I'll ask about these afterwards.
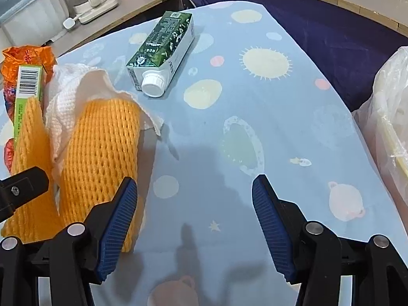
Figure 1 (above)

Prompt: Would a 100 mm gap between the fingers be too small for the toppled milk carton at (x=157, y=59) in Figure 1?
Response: No

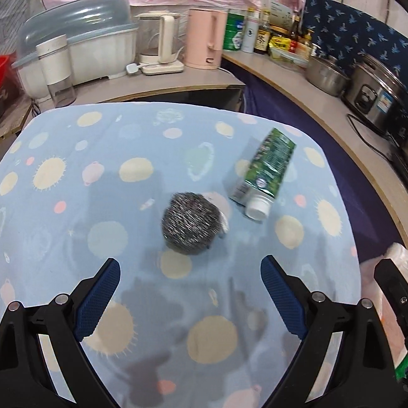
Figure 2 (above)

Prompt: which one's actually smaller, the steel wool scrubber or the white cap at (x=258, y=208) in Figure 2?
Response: The white cap

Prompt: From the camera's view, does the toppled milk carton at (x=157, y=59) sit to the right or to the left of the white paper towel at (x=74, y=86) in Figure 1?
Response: Right

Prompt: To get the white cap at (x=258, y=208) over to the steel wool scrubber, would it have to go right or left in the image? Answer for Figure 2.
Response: Left

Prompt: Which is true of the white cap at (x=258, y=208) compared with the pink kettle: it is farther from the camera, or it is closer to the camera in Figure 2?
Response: Closer

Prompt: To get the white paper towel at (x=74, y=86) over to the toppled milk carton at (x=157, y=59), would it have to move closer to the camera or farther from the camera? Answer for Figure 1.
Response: Farther

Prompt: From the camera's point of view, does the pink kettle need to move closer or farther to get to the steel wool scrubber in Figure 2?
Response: Closer

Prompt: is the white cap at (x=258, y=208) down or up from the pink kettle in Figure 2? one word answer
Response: Down

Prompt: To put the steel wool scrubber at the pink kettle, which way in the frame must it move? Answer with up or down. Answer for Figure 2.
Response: Up

